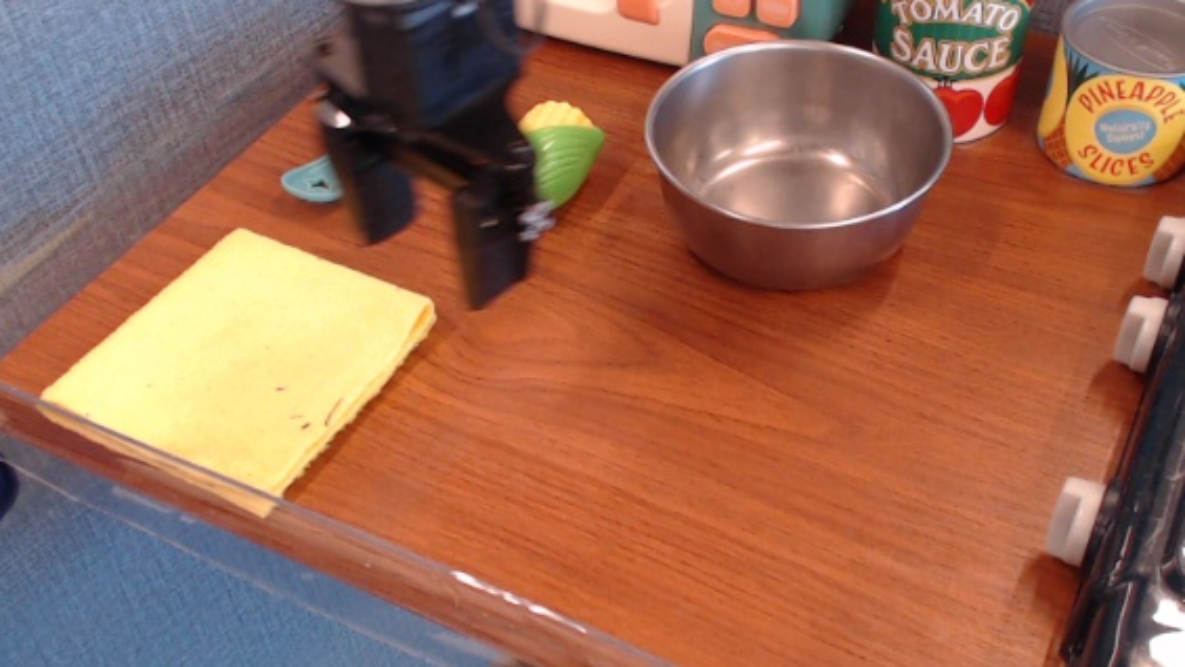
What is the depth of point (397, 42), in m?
0.381
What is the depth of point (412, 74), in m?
0.387
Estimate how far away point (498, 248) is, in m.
0.429
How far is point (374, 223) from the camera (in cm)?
45.9
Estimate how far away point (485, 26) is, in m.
0.402
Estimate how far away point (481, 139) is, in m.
0.393
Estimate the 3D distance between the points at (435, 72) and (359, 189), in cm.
7.1
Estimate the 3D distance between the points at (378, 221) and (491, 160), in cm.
7.6
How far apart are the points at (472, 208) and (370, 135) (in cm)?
6.0
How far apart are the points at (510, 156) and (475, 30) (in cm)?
4.5
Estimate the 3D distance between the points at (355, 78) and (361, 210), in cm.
5.1
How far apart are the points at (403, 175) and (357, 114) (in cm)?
3.2
